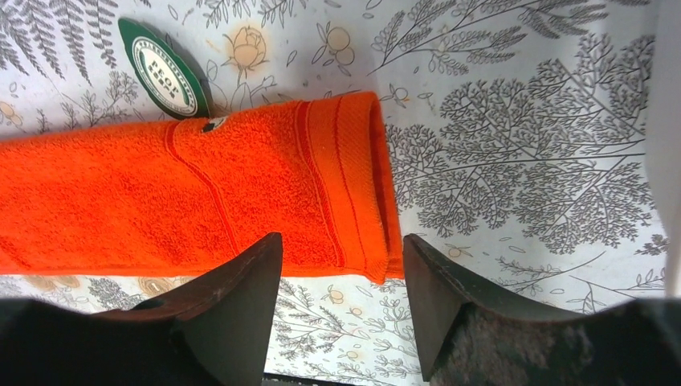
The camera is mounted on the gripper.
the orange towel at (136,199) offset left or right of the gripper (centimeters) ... 13.1 left
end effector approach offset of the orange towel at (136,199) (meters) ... 0.056
